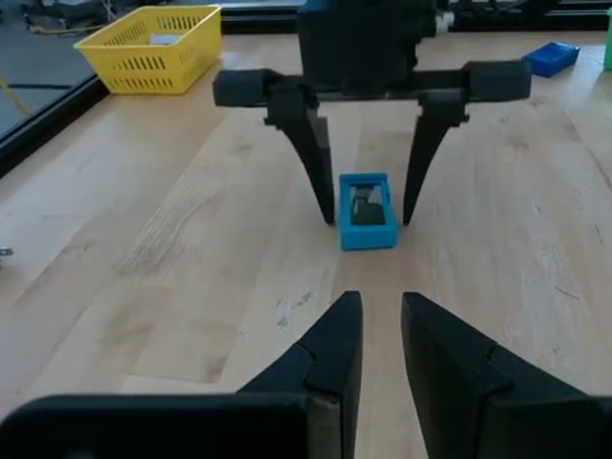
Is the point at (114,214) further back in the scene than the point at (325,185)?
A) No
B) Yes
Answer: B)
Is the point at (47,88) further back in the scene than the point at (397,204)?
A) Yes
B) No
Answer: A)
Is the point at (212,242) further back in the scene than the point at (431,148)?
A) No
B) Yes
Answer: B)
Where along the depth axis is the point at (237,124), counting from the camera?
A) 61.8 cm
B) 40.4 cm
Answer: B)
